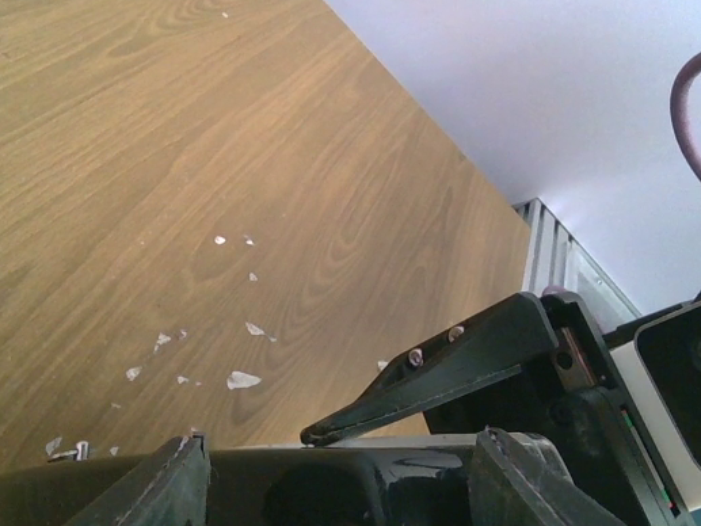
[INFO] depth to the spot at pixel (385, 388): 5.7in.
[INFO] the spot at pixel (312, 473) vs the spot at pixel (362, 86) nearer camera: The spot at pixel (312, 473).
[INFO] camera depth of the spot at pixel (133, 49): 14.2in.
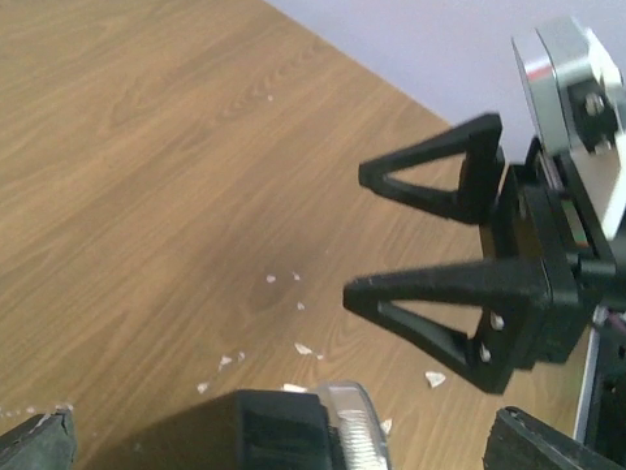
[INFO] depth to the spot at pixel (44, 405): 11.1in.
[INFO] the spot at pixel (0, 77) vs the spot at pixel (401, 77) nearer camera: The spot at pixel (0, 77).
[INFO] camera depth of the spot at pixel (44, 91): 16.8in.
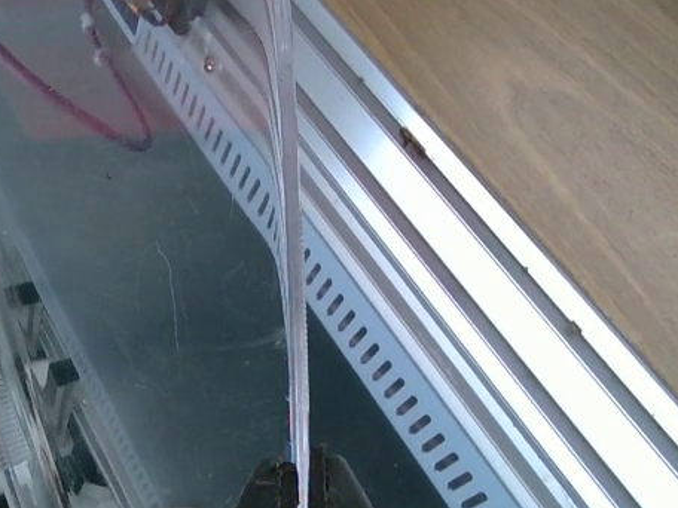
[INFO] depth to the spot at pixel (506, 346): 10.0in.
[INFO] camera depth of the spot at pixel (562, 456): 9.6in.
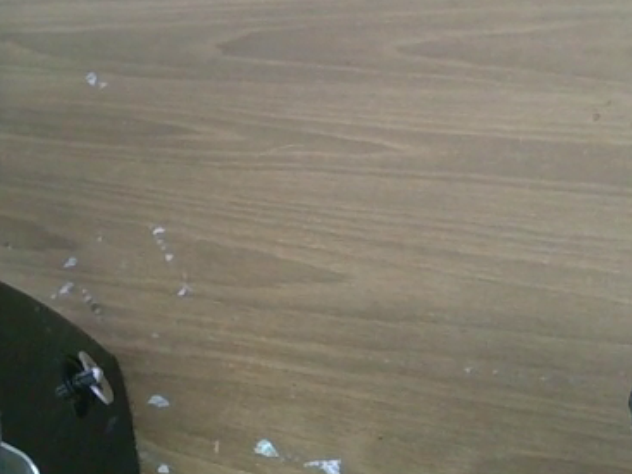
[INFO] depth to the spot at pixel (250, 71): 14.7in.
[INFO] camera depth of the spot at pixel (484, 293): 10.2in.
